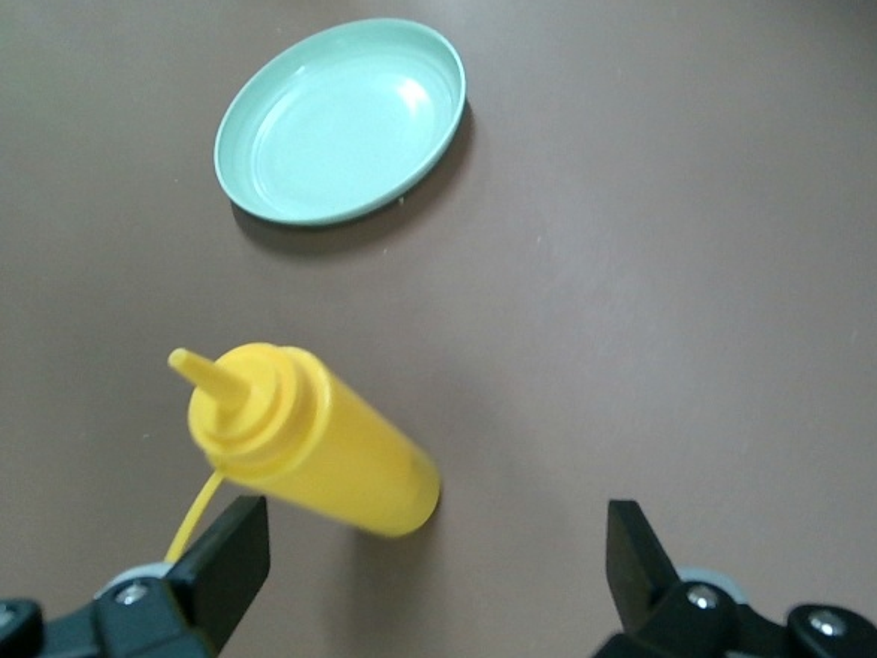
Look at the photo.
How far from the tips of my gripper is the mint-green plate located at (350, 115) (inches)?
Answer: 14.3
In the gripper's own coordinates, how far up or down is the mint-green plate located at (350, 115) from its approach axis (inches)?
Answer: up 6.7
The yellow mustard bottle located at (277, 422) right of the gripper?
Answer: no
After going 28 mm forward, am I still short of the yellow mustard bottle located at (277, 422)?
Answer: no
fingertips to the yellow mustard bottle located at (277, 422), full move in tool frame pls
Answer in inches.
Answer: left 2.0, then up 0.9, then forward 0.5
